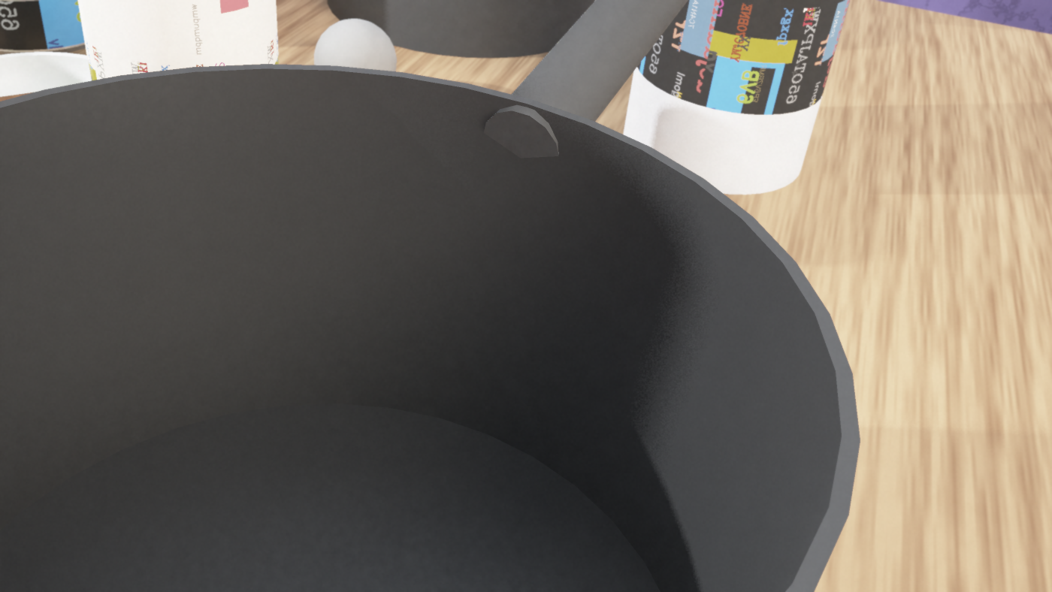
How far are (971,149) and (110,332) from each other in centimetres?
43.6

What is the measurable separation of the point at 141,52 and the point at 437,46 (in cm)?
24.3

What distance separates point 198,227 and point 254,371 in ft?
0.175

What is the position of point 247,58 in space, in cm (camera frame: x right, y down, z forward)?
(-9.7, -8.2, 35.1)

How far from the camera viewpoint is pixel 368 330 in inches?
11.96

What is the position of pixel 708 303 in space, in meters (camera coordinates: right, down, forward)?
(0.042, 0.002, 0.232)

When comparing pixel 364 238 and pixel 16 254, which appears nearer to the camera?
pixel 16 254

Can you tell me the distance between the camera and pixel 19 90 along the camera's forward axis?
451 mm

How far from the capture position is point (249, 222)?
0.910 ft

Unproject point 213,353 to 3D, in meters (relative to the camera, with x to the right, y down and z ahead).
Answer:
(-0.091, 0.017, 0.297)

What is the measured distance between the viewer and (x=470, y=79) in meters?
0.539

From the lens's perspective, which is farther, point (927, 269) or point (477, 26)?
point (477, 26)

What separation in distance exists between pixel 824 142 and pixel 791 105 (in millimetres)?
83

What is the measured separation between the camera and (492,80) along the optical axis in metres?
0.540

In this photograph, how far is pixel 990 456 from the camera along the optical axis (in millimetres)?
336

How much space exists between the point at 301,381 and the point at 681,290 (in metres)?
0.131

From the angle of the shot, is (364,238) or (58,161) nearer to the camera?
(58,161)

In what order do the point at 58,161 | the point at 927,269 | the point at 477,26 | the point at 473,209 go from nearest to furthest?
the point at 58,161 → the point at 473,209 → the point at 927,269 → the point at 477,26

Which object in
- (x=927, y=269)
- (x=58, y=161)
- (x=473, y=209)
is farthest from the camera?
(x=927, y=269)

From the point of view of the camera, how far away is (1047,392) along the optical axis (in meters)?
0.367

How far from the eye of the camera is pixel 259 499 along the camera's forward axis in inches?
11.22

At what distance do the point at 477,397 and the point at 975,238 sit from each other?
0.265m

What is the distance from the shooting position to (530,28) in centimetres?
56.2
